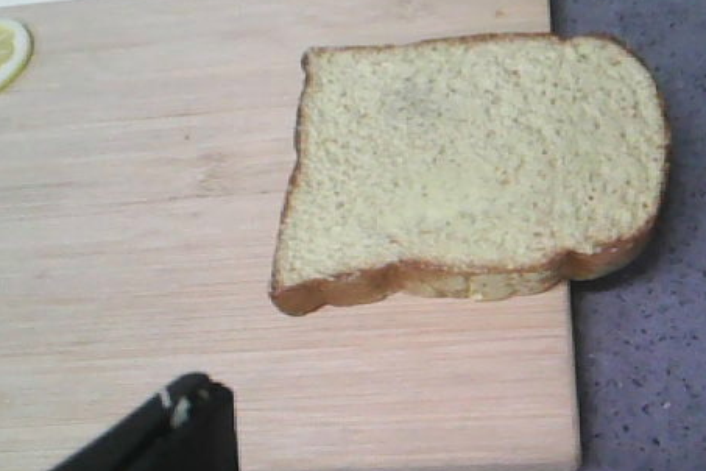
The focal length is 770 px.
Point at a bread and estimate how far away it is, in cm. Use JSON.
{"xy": [482, 167], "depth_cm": 27.9}
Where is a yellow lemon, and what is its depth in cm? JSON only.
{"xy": [0, 41], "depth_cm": 37.6}
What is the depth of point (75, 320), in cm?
29.0
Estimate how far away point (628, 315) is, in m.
0.276
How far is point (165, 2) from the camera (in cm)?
37.9
